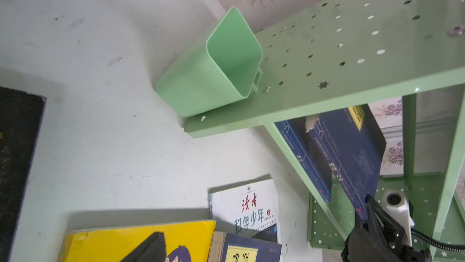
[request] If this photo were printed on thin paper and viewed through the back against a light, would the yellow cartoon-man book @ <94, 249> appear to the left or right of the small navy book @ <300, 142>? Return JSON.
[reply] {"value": "right"}
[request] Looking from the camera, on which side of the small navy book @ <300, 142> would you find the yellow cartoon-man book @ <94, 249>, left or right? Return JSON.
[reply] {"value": "left"}
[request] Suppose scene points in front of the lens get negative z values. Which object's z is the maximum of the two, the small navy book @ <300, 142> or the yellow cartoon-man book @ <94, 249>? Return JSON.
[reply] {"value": "the yellow cartoon-man book"}
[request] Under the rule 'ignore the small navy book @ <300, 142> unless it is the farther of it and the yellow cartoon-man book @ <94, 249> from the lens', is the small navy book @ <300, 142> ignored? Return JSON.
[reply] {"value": "no"}
